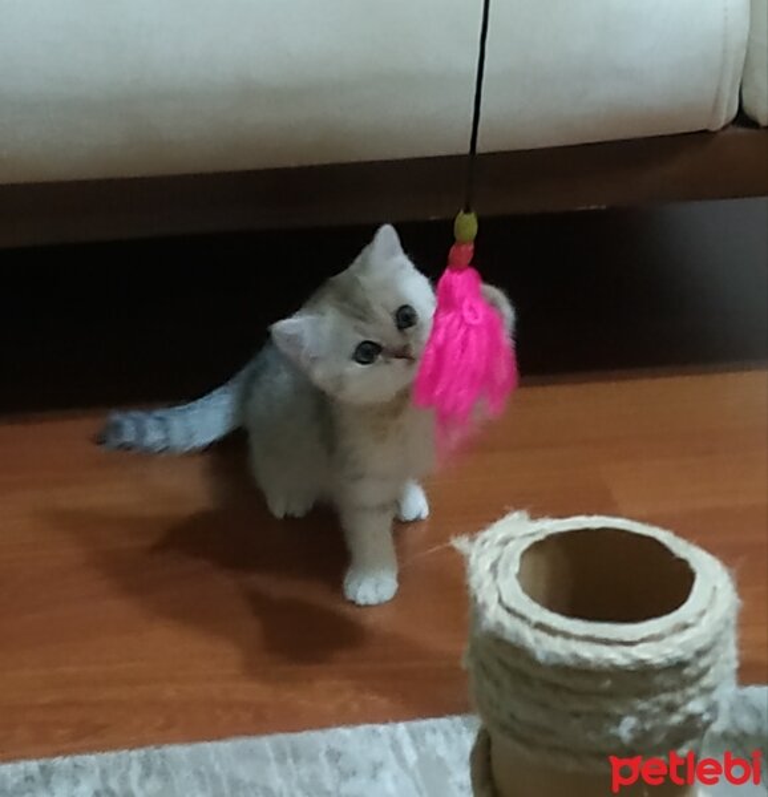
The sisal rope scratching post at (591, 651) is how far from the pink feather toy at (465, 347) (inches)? 10.9
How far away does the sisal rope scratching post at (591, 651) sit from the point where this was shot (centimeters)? 92.2
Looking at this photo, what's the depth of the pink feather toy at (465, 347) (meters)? 1.161
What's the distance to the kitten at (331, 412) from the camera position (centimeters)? 130.2
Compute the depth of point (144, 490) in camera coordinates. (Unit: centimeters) 142.9
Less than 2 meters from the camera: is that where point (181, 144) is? yep
